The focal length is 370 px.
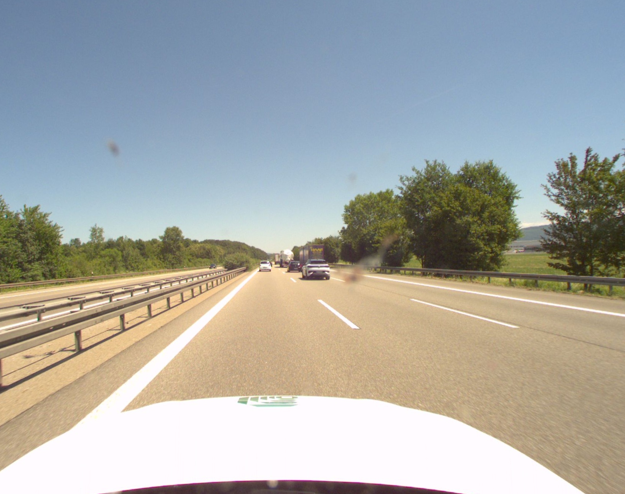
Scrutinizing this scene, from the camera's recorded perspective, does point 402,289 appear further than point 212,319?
Yes

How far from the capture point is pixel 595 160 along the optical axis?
23769 mm

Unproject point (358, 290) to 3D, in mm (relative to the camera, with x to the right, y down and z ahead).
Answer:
(2143, 2130, 18650)

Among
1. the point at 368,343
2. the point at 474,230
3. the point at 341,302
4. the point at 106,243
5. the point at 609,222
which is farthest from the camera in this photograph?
the point at 106,243

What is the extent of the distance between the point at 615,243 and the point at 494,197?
1512 centimetres

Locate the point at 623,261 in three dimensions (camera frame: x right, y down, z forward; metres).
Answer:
(15.68, 0.79, 21.36)

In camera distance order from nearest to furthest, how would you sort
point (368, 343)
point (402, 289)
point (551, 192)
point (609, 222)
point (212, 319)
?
point (368, 343) < point (212, 319) < point (402, 289) < point (609, 222) < point (551, 192)

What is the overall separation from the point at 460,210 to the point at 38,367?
34708mm

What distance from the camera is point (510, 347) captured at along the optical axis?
6.67 meters

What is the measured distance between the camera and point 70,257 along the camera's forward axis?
154 feet

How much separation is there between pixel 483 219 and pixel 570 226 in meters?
8.72

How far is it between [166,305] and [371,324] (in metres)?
7.59

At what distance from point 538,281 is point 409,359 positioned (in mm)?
20664

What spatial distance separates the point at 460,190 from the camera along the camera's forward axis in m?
35.3

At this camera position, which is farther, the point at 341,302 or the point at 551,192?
the point at 551,192

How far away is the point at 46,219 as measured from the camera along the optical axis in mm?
37930

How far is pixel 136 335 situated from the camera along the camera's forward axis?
24.1ft

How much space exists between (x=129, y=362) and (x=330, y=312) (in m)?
6.33

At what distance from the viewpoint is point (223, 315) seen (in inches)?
395

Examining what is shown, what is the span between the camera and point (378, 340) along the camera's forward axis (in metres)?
7.05

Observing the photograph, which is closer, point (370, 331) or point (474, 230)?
point (370, 331)

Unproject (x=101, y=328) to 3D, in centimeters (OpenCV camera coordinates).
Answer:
(-515, 196, 831)

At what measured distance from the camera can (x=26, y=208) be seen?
36861 mm
